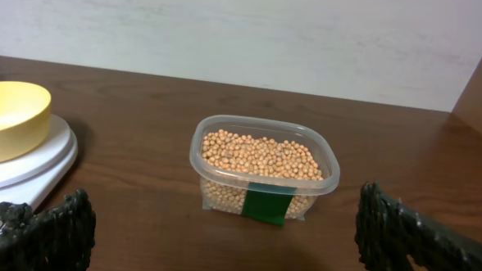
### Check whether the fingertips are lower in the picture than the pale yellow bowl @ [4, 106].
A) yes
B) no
A

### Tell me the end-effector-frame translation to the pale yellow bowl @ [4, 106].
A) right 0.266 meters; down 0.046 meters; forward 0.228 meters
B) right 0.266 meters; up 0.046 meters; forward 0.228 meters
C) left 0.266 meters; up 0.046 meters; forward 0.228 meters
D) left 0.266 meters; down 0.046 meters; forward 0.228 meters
D

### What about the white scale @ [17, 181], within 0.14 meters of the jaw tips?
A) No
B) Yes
A

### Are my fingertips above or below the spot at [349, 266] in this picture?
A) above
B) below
A

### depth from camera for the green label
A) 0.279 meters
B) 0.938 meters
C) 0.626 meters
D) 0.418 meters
A

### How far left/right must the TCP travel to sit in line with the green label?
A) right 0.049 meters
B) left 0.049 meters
A

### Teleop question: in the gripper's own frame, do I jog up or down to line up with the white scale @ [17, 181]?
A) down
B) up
A

